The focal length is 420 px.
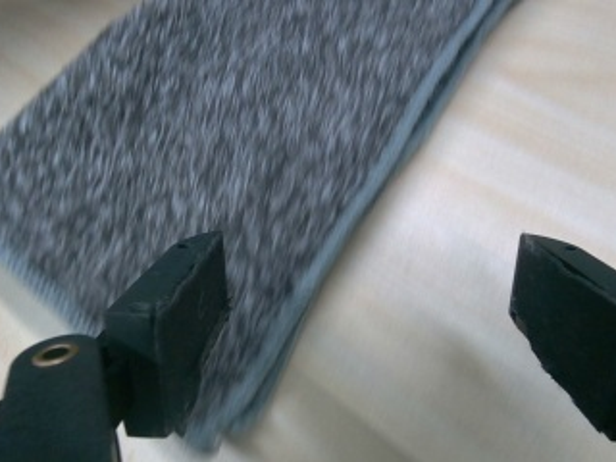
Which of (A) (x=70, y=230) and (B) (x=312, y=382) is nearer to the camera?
(B) (x=312, y=382)

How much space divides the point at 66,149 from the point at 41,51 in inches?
2.86

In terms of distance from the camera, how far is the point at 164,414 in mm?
68

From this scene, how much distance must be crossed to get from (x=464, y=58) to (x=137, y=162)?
0.138 meters

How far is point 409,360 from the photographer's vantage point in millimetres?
116

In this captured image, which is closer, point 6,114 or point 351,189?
point 351,189

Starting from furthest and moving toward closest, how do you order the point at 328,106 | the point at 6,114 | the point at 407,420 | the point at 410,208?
the point at 6,114
the point at 328,106
the point at 410,208
the point at 407,420

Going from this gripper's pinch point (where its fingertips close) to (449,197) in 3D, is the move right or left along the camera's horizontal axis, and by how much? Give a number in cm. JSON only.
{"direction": "right", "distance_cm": 3.3}

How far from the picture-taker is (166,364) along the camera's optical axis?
2.65 inches

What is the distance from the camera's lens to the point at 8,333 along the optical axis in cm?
13.7

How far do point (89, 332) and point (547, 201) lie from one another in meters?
0.148

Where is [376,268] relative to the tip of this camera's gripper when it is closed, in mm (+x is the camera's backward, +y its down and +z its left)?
(-19, 5, -6)

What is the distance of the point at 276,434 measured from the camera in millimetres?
113

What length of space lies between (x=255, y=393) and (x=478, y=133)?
4.60 inches

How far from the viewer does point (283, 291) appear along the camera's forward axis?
0.431ft

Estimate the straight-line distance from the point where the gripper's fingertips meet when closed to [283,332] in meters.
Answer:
0.035

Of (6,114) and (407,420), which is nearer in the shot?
(407,420)

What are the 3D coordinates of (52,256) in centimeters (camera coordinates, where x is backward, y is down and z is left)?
(-14.8, 0.9, 8.7)

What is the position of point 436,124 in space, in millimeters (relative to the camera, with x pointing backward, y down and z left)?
(-155, -40, -48)

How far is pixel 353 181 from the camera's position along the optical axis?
147 mm

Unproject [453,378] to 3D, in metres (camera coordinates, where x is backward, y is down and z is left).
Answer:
(-0.113, 0.040, -0.040)

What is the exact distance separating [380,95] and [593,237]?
3.60 inches

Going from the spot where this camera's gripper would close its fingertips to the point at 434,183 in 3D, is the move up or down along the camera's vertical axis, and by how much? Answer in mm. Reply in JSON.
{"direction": "up", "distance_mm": 23}

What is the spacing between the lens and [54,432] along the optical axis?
48mm

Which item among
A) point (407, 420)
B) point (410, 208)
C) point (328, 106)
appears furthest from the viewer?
point (328, 106)

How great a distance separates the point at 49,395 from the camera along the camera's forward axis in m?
0.054

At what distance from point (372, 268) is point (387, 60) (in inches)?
3.72
